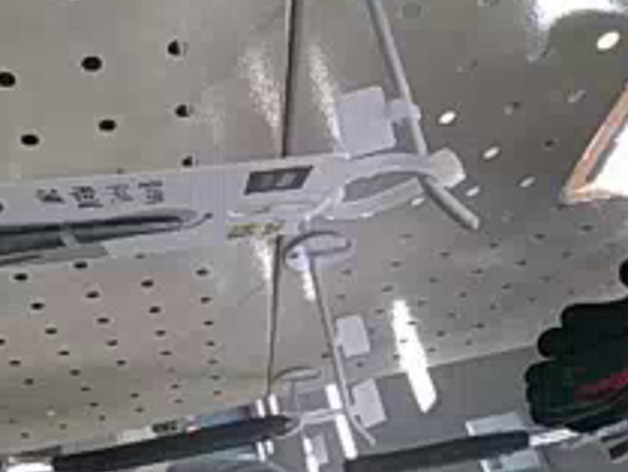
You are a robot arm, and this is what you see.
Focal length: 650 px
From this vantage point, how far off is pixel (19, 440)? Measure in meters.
0.452 m

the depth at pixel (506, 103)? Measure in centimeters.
29.5 cm

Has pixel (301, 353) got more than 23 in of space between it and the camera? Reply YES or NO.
NO

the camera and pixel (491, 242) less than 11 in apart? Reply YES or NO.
NO

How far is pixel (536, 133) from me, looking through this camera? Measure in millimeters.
319 mm

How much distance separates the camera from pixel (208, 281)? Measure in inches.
13.5 in

